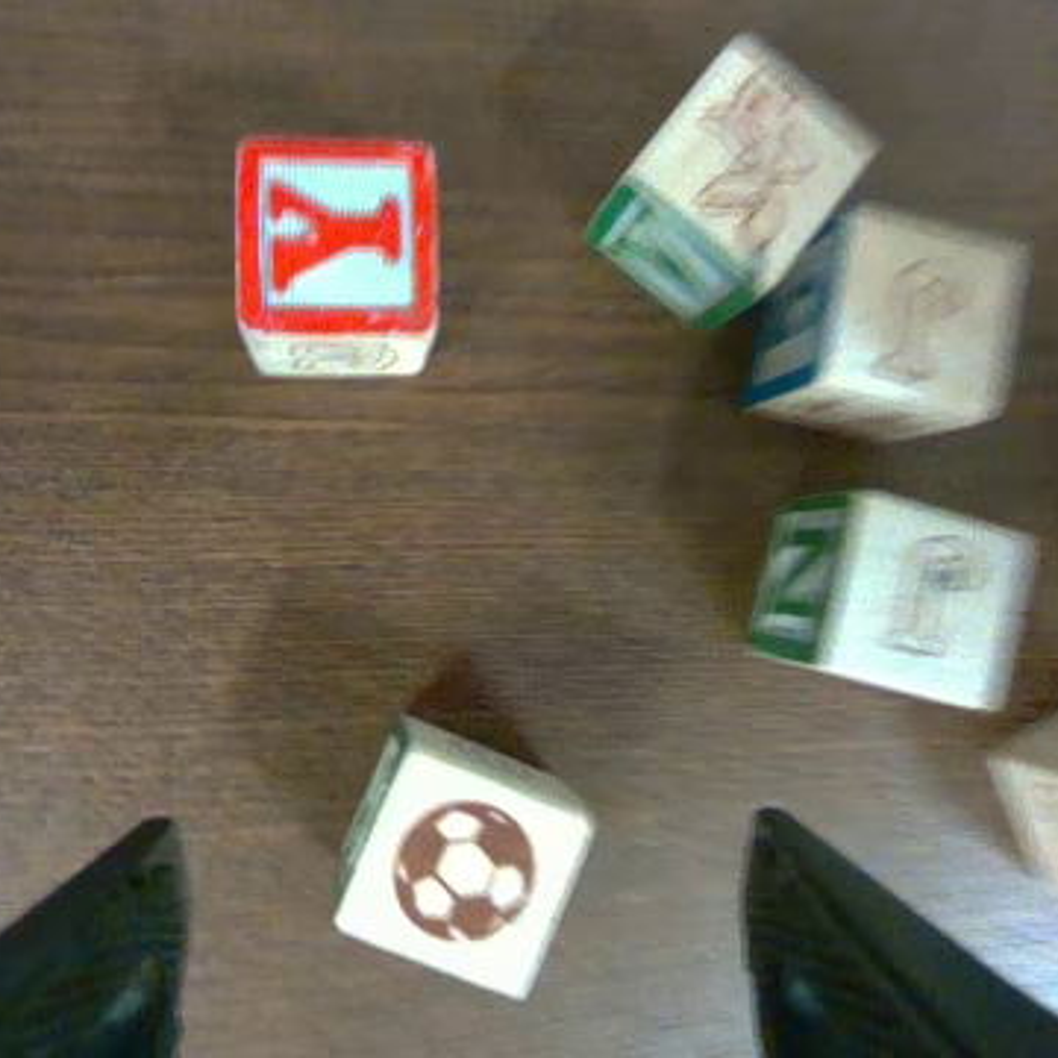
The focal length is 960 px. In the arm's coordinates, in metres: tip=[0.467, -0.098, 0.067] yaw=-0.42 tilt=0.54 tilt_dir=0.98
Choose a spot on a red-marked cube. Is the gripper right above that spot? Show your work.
Red-marked cube: pixel (336, 195)
Where the gripper would land: (435, 780)
Offset right in the image ≈ -0.016 m
Offset up in the image ≈ 0.087 m
Image right, in the arm's axes = (cos(yaw), sin(yaw)) = (cos(-0.42), sin(-0.42)) = (0.913, -0.408)
Image up, in the arm's axes = (-sin(yaw), cos(yaw)) = (0.408, 0.913)
Move = offset right · image right + offset up · image up = -0.016 · (0.913, -0.408) + 0.087 · (0.408, 0.913) = (0.021, 0.086) m
Target = tip + move = (0.467, -0.098) + (0.021, 0.086) = (0.488, -0.012) m
Distance to move = √(0.021² + 0.086²) = 0.089 m
Lined up (within 0.02 m)? 0.089 ≥ 0.02, so no
